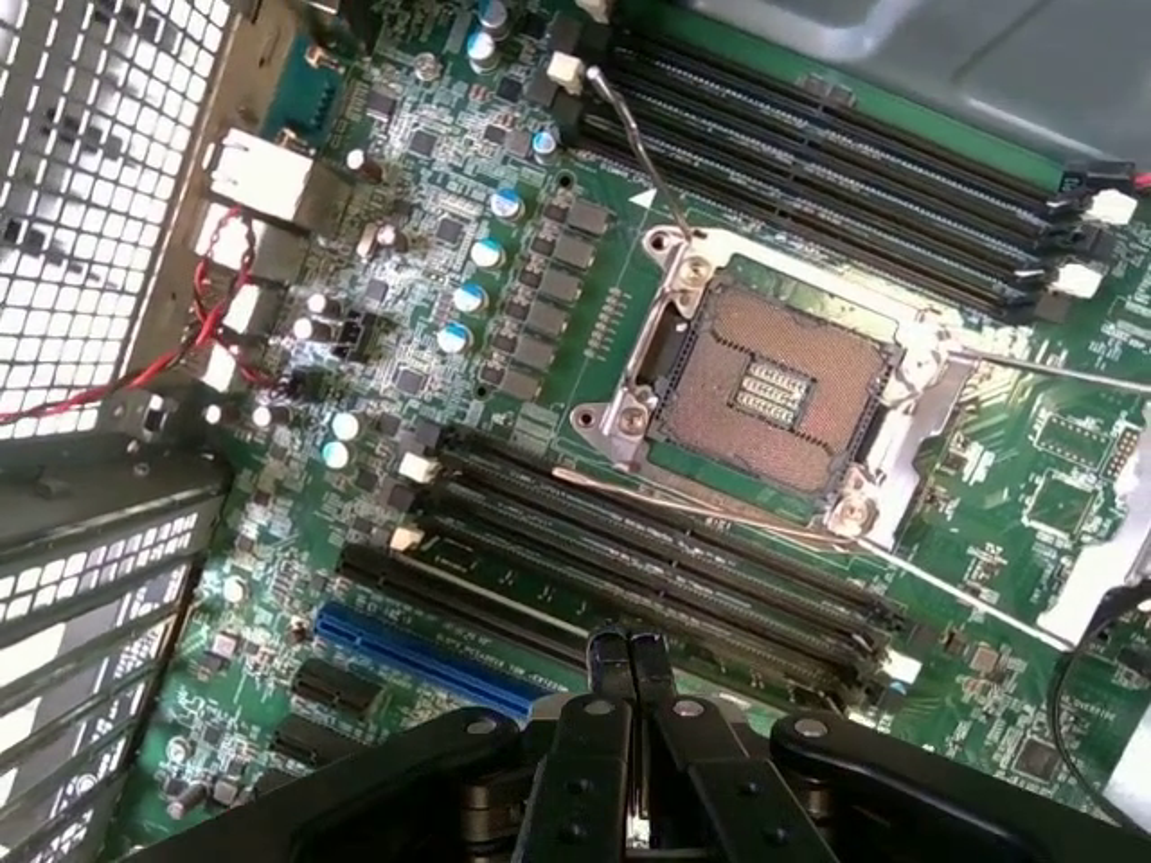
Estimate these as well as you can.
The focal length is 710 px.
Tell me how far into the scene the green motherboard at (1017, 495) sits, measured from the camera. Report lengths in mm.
207 millimeters.

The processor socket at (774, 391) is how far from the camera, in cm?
20.7 centimeters.

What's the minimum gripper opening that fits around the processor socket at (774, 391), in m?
0.059 meters.

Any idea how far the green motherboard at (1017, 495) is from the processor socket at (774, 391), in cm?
7.8 centimeters.

